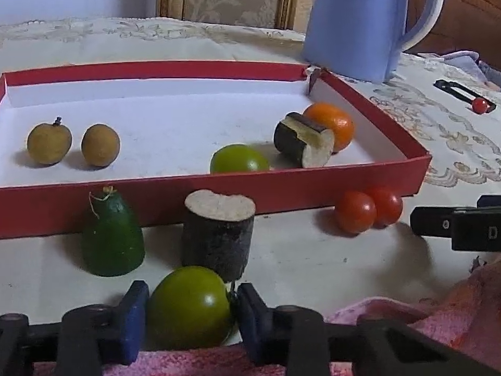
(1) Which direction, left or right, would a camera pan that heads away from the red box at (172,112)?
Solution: Right
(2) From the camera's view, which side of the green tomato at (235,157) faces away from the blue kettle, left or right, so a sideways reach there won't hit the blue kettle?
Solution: Left
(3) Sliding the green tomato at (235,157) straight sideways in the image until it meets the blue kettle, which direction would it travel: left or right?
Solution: Right
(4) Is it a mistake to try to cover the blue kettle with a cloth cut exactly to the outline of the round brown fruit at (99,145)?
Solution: Yes
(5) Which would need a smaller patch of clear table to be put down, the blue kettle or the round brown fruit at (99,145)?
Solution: The round brown fruit
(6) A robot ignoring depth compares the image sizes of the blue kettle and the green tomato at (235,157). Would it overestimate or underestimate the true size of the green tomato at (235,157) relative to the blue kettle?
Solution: Overestimate
